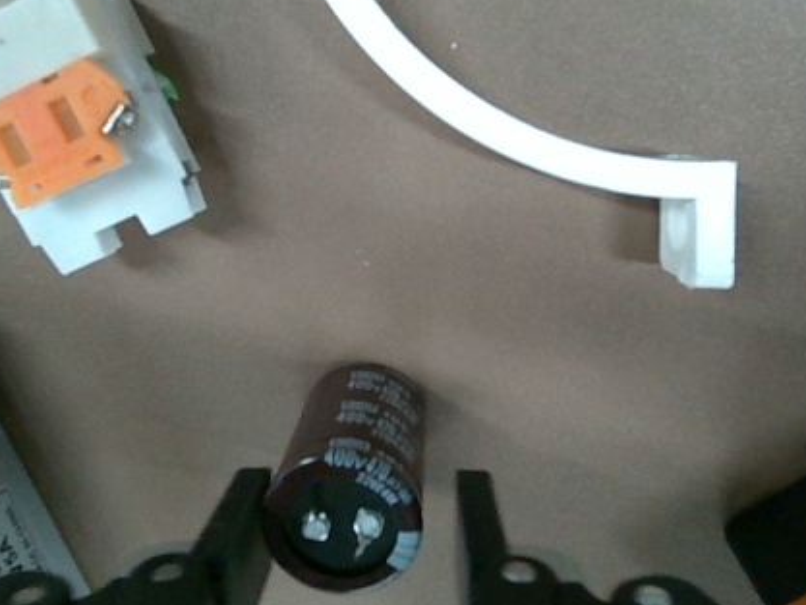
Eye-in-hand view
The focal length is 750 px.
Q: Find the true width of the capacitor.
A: Something like 28 millimeters.
